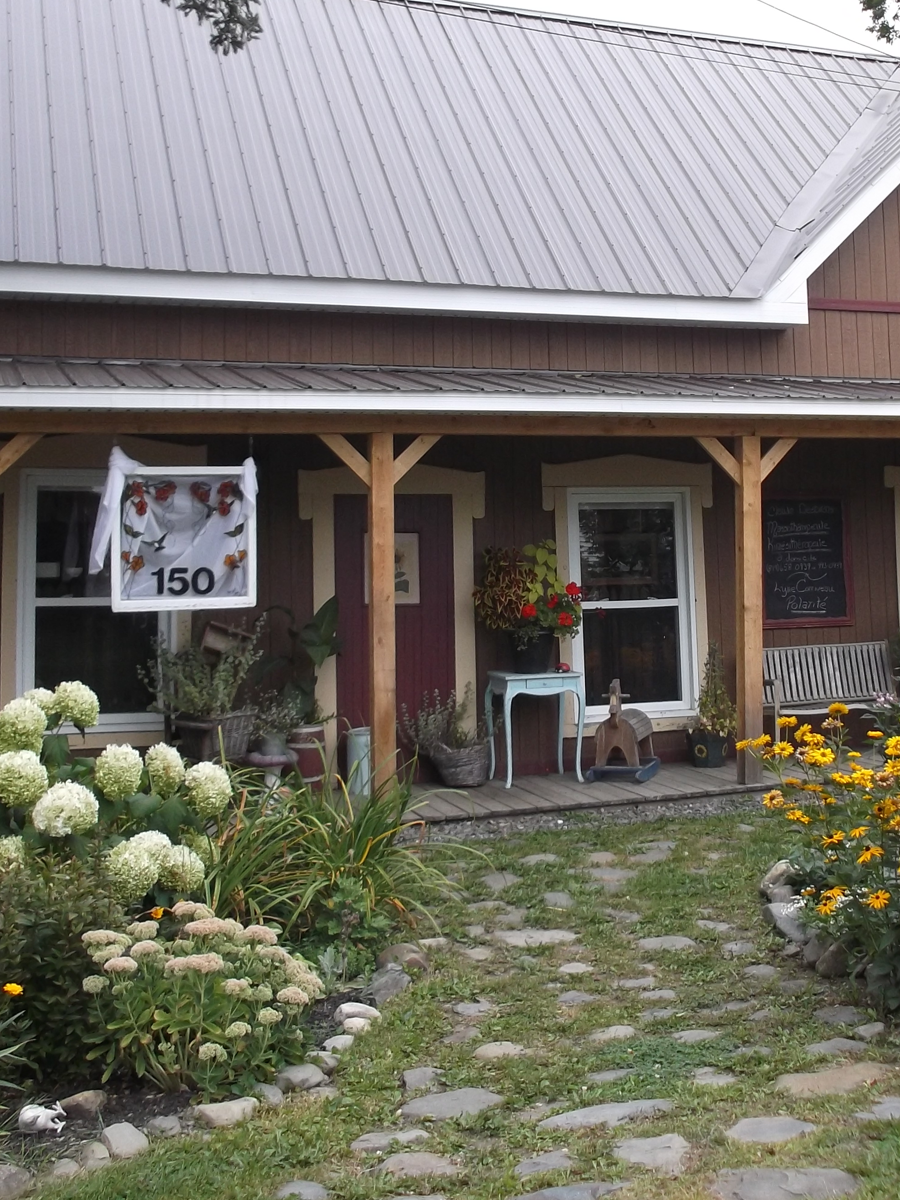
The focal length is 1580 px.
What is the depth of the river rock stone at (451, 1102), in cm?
513.7
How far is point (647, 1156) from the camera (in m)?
4.598
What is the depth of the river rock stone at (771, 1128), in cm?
471.9
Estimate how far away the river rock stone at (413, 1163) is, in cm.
461.3
